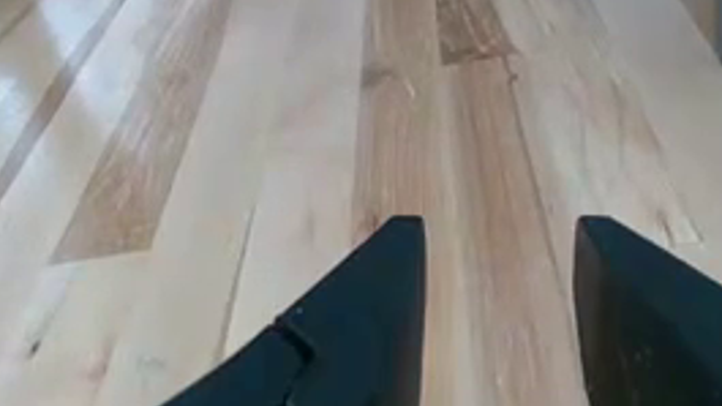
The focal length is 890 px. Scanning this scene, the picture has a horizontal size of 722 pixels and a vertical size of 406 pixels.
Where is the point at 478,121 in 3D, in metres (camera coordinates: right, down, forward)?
(0.055, -0.038, 0.408)

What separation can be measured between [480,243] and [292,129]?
136 mm

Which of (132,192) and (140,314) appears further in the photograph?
(132,192)

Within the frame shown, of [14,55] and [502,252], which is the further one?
[14,55]

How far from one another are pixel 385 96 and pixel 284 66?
0.253 ft

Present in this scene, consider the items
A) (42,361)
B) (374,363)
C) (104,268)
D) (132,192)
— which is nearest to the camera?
(374,363)

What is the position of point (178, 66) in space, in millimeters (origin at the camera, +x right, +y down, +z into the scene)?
(-107, -81, 524)

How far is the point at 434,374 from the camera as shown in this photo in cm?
29.4

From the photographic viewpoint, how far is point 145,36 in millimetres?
572

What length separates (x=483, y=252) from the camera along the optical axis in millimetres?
336

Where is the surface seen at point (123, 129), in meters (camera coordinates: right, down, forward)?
(-0.125, -0.040, 0.475)

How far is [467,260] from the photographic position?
0.335 metres

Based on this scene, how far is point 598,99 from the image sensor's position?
0.400 m

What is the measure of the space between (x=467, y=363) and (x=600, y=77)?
183 millimetres

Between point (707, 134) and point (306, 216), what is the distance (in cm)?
17.2

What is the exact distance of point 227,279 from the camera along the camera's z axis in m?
0.358

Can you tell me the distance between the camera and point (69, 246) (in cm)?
40.0

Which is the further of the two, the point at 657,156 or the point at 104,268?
the point at 104,268

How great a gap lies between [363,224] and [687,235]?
0.127m

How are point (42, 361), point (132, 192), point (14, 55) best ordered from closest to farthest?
point (42, 361) < point (132, 192) < point (14, 55)

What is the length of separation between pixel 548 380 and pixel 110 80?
0.349m

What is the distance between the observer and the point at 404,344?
0.261ft

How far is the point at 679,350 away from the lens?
7.2cm
